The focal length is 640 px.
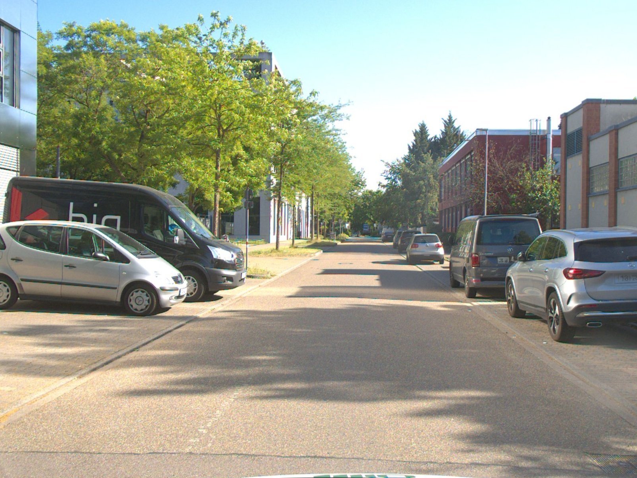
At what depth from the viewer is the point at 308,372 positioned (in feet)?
22.8

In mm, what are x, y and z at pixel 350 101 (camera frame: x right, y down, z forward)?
(3133, -12817, 62817)

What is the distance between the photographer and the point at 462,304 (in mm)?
13817

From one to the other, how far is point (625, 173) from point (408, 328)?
46.5 ft

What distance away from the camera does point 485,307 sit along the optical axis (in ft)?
44.3

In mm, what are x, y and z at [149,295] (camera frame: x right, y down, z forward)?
(-3071, 975, 11748)

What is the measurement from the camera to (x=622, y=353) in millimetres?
8278

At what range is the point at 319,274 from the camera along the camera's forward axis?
2252 centimetres

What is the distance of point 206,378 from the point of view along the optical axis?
6706mm

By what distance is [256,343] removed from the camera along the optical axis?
888 centimetres

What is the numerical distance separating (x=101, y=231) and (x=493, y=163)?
1590 inches

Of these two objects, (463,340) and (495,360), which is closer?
(495,360)

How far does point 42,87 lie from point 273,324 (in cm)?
2619

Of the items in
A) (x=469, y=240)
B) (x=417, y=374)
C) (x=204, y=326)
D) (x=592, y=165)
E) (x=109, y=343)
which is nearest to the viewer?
(x=417, y=374)

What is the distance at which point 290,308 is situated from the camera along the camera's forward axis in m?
12.7

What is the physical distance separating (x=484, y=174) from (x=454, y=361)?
4230 cm

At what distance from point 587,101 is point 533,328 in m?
16.5

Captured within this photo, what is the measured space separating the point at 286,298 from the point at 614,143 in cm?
1349

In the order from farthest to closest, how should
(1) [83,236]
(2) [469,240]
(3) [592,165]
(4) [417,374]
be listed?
(3) [592,165], (2) [469,240], (1) [83,236], (4) [417,374]

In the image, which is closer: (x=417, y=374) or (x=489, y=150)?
(x=417, y=374)

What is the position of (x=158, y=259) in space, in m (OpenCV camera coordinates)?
(-3.03, 0.37, 12.23)

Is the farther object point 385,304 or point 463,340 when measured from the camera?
point 385,304

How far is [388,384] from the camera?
6.48m
